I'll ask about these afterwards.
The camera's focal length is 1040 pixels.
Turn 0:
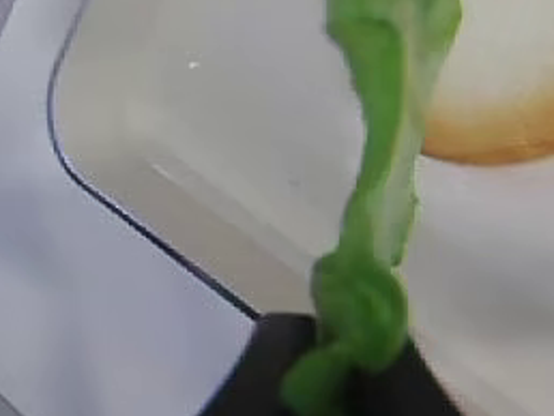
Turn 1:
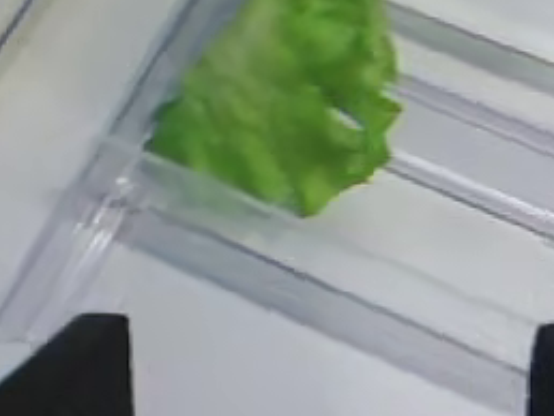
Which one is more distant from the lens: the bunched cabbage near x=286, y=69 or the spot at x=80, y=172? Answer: the spot at x=80, y=172
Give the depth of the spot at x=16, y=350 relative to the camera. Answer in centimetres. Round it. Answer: approx. 34 centimetres
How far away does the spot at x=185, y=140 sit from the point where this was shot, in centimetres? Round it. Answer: approx. 33 centimetres
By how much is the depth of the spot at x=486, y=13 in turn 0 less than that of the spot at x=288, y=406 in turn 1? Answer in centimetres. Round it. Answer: 6 centimetres
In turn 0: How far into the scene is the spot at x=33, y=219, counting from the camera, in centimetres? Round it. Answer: approx. 38 centimetres
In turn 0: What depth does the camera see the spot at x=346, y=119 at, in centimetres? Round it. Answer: approx. 31 centimetres
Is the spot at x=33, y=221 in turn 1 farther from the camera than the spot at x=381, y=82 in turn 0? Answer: yes
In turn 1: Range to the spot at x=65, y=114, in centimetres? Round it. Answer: approx. 37 centimetres
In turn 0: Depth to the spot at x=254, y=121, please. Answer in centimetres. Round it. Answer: approx. 33 centimetres
